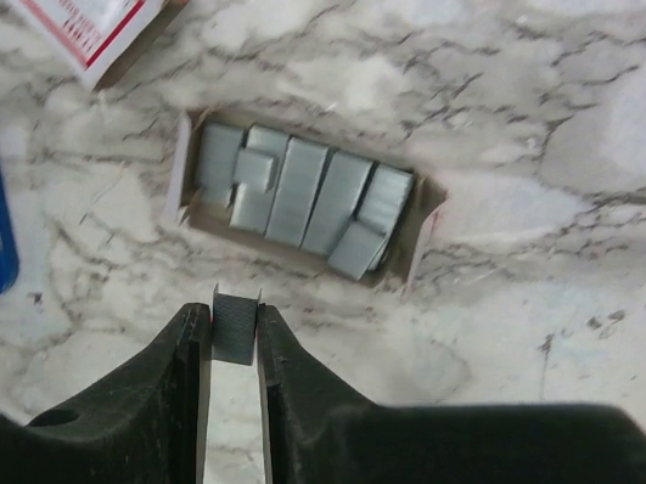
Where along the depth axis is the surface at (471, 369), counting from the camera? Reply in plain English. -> The range from the camera to the surface at (471, 369) is 0.203 m.
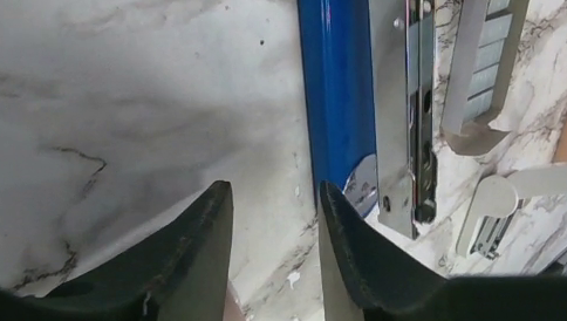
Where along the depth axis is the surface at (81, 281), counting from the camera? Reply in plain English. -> The range from the camera to the surface at (81, 281) is 0.079 m.
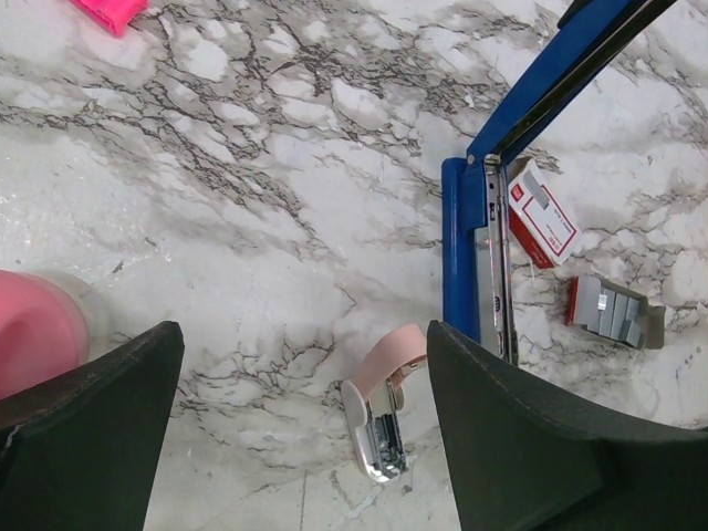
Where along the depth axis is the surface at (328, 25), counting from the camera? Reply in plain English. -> The range from the camera to the surface at (328, 25) is 0.280 m.
